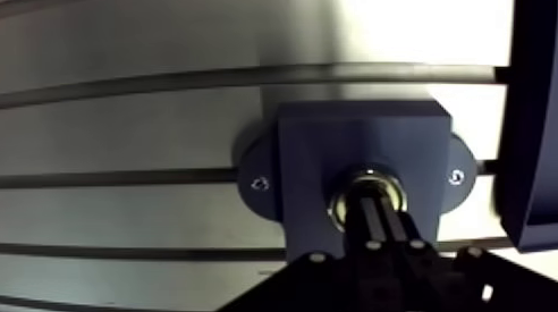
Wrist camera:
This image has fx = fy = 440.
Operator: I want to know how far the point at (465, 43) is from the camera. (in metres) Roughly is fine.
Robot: 0.18
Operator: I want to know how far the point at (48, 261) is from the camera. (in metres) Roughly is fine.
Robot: 0.25
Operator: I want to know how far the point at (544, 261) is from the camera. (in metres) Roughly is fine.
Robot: 0.23
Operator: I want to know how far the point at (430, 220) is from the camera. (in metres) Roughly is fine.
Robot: 0.19
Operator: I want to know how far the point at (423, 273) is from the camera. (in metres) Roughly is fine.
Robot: 0.12
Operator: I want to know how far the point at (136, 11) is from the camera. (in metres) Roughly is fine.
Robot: 0.19
